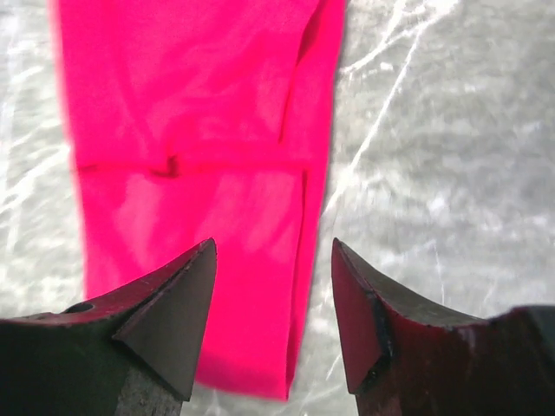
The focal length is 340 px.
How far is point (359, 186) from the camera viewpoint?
261mm

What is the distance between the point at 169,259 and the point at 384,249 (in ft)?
0.592

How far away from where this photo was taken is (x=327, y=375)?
1.007ft

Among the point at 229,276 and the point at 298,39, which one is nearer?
the point at 298,39

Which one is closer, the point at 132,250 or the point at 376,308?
the point at 376,308

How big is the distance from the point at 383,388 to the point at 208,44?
0.247 metres

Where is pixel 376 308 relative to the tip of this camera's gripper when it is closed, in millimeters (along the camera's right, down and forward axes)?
(26, 5, -72)

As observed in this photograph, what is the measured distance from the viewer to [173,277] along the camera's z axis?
0.324 feet

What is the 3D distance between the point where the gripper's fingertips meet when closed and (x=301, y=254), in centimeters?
12.8

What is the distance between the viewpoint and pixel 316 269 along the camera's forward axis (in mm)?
284

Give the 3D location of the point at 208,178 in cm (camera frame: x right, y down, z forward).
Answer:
(-6.0, -2.2, 27.1)

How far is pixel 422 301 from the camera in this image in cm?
8.3

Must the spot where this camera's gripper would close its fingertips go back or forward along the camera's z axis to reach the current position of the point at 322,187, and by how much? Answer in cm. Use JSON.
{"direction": "forward", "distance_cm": 11.2}

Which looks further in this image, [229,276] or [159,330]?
[229,276]

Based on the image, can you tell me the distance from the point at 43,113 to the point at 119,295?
29.1 centimetres

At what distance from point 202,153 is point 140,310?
203mm

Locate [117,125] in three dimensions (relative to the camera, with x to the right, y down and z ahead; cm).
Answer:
(-13.5, -6.6, 27.4)

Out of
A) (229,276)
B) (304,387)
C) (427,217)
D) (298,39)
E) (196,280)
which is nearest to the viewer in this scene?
(196,280)

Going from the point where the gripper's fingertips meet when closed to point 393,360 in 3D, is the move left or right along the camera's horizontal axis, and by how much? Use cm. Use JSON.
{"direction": "right", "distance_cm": 2.6}

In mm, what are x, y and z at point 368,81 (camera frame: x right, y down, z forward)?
(60, -89, 242)

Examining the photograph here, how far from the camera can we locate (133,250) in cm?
29.7

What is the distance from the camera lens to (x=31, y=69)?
0.289 meters

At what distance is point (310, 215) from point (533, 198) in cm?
16.0

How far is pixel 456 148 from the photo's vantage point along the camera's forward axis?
0.793ft

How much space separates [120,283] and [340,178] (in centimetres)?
21.5

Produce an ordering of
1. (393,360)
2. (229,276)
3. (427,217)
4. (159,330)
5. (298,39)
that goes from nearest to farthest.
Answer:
(393,360) → (159,330) → (298,39) → (427,217) → (229,276)

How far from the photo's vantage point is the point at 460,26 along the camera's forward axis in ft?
0.732
